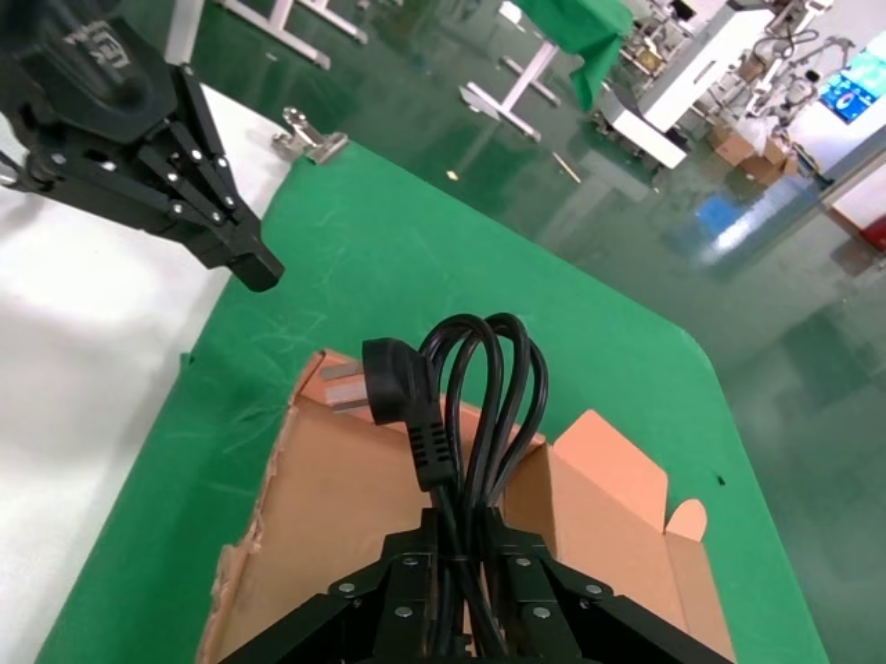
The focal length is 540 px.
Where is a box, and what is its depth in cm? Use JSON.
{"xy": [727, 144], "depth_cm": 568.5}
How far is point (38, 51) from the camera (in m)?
0.22
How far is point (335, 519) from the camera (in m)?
0.34
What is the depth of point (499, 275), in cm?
61.0
